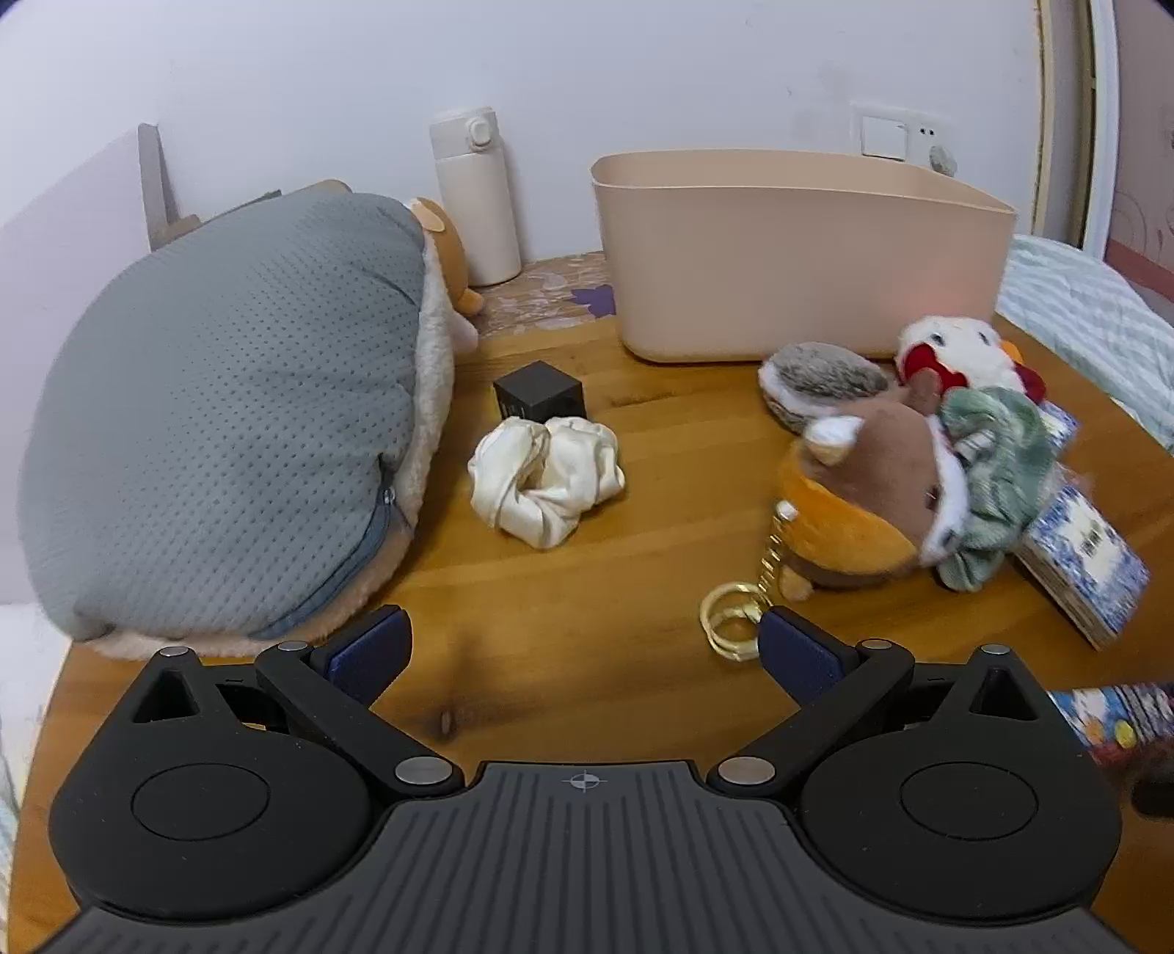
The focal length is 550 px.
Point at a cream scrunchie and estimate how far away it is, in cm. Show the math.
Pixel: (536, 475)
Opposite edges: (502, 423), (580, 514)
Size in pixels = sqrt((580 - 502)^2 + (514 - 423)^2) = 120 px
True size: about 5.1 cm
Distance from the camera = focal length * true size / size in pixels = 550 * 5.1 / 120 = 23.4 cm
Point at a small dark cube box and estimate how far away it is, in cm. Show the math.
Pixel: (536, 392)
Opposite edges: (496, 397), (581, 386)
Size in pixels = sqrt((581 - 496)^2 + (397 - 386)^2) = 86 px
True size: about 4.6 cm
Distance from the camera = focal length * true size / size in pixels = 550 * 4.6 / 86 = 29.4 cm
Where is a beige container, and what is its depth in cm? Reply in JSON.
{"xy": [735, 253], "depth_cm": 27.9}
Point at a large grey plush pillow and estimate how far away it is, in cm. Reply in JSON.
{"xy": [234, 412], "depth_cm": 18.4}
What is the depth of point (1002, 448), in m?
0.16
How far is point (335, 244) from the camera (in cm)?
22.9
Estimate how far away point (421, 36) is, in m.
0.39
